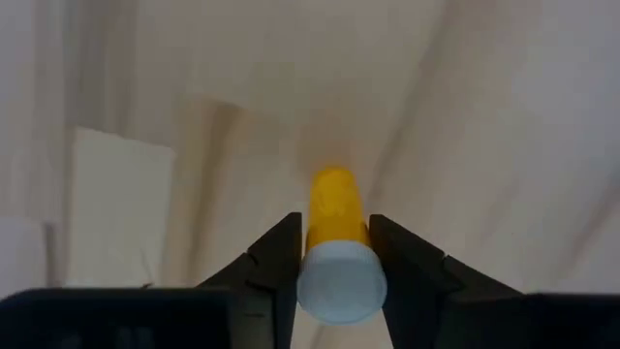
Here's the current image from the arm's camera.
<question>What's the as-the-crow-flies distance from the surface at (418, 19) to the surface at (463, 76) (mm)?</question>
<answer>35 millimeters</answer>
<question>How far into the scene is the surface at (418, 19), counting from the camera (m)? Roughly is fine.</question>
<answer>0.13 meters</answer>
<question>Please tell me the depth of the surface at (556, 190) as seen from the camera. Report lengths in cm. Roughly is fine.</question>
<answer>18 centimeters</answer>
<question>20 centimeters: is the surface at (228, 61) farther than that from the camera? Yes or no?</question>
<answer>No</answer>
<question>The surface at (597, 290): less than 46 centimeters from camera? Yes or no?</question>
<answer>Yes</answer>
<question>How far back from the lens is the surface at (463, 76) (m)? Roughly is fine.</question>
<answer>0.15 meters</answer>
